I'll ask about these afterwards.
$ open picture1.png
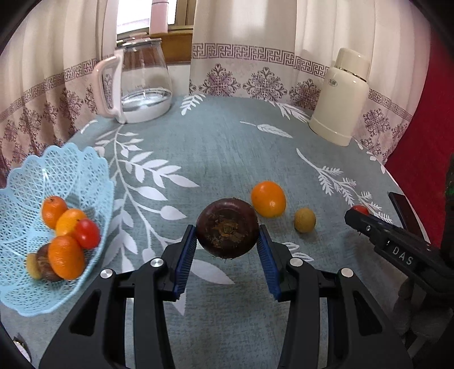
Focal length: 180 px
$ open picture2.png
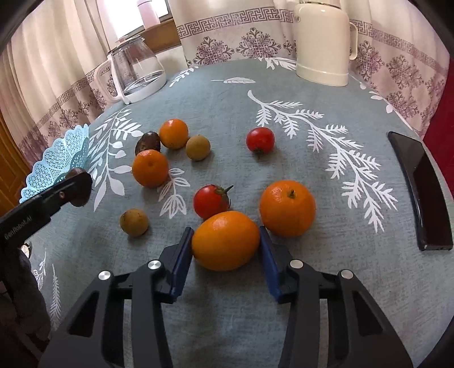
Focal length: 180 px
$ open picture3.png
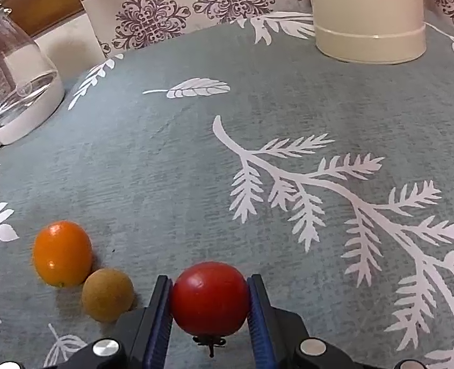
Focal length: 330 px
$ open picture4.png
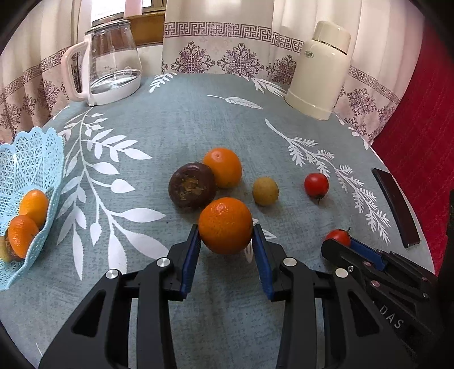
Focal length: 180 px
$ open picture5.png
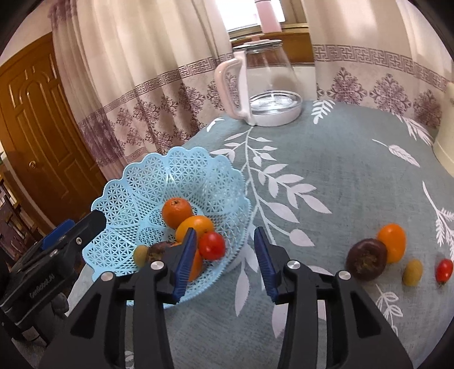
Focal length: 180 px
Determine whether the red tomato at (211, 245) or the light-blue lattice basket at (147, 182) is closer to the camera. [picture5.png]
The red tomato.

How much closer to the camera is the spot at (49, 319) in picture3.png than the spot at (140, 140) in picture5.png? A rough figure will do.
917 millimetres.

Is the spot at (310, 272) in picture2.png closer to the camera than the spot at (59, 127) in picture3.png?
Yes.

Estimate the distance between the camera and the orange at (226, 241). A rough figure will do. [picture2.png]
~94 millimetres.

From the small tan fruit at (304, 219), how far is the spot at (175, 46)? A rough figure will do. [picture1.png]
~594 millimetres.

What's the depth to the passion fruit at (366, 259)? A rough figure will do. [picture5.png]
~107 millimetres.

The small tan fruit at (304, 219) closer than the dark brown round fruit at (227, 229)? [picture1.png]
No.

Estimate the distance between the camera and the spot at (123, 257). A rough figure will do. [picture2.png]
~130 millimetres.

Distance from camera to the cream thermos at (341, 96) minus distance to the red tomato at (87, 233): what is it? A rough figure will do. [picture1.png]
~180 millimetres.

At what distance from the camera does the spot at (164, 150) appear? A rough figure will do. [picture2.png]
~215 millimetres.

